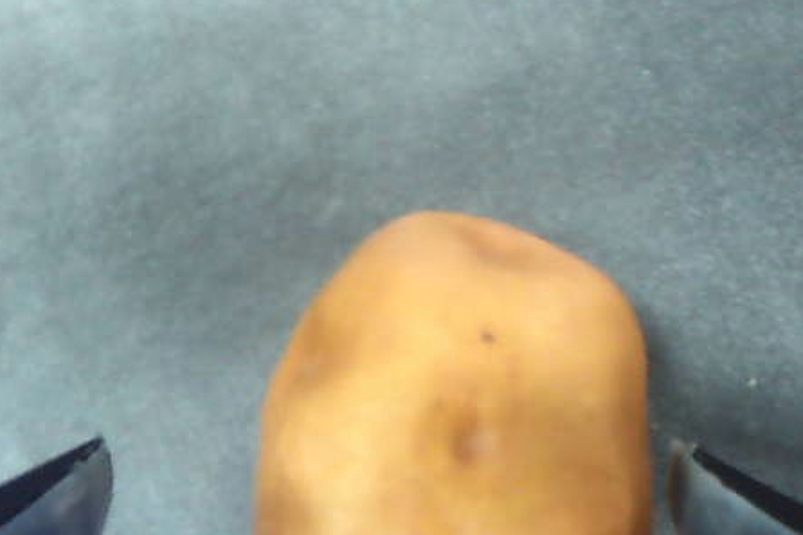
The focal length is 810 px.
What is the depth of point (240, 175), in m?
0.173
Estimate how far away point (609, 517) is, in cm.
10.4
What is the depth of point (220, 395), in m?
0.163
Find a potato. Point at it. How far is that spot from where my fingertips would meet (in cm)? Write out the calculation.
Where the fingertips would meet: pixel (404, 460), depth ≈ 13.4 cm
Potato: pixel (454, 471), depth ≈ 10.2 cm
Ahead = object depth - fingertip depth = 10.2 - 13.4 = -3.2 cm
Right of the fingertips ≈ 0.6 cm
Down from the fingertips ≈ -0.5 cm
Distance = √(ahead² + right² + down²) = √((-3.2)² + 0.6² + (-0.5)²) = 3.3 cm
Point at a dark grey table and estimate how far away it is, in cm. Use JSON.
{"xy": [267, 90], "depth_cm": 17.7}
